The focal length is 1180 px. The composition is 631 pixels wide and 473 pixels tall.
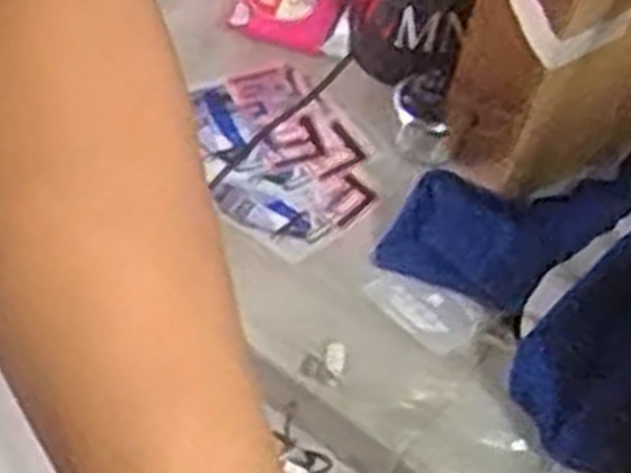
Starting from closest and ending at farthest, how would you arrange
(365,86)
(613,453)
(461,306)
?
(613,453) < (461,306) < (365,86)

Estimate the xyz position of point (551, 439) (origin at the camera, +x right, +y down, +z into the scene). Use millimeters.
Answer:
(109, 95, 561)

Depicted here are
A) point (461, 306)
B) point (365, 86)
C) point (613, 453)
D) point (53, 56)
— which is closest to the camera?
point (53, 56)

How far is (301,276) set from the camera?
599 millimetres

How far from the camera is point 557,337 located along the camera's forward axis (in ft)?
1.910

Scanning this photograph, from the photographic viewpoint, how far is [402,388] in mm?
569

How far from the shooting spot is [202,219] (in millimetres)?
328

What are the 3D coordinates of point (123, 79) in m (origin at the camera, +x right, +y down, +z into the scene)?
(-0.052, -0.042, 0.315)

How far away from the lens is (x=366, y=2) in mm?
695

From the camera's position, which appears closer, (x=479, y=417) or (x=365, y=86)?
(x=479, y=417)

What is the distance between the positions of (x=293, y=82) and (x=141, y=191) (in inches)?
15.64

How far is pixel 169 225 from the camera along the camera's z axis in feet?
1.038

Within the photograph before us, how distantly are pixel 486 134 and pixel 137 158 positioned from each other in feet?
1.292

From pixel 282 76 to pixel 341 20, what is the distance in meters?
0.049

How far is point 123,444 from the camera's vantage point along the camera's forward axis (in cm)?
30.4

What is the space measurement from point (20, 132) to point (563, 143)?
47.6 cm

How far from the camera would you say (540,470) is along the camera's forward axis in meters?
0.556

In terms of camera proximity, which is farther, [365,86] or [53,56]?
[365,86]

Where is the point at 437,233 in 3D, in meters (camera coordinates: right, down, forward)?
(0.063, -0.002, 0.618)

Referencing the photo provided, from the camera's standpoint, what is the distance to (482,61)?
2.183 ft

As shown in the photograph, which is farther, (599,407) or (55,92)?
(599,407)

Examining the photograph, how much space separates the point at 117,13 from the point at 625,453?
13.23 inches

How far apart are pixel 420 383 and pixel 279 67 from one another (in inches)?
9.12
